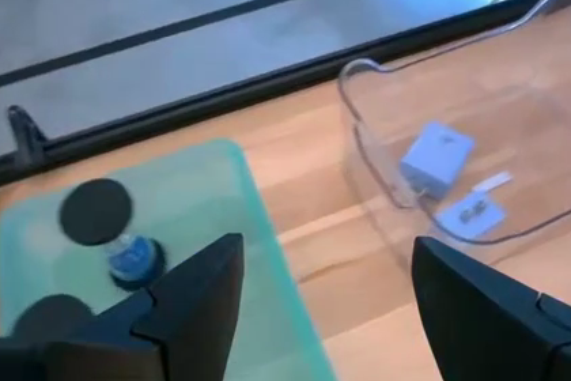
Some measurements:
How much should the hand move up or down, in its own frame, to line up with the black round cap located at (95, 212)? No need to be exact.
In the gripper's frame, the vertical correction needed to align with the black round cap located at (95, 212) is 6 centimetres down.
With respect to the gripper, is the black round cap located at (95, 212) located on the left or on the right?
The black round cap located at (95, 212) lies to the gripper's left.
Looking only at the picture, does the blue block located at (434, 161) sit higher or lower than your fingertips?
The blue block located at (434, 161) is higher in the picture.
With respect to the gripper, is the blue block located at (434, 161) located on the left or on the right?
The blue block located at (434, 161) lies to the gripper's right.
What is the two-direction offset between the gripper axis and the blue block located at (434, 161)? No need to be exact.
In the gripper's own frame, pointing the fingers straight at the blue block located at (434, 161) calls for a shift of 12 centimetres right and 6 centimetres down.
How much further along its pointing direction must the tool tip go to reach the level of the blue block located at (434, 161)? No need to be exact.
To be level with the blue block located at (434, 161), the gripper must still advance 26 centimetres.
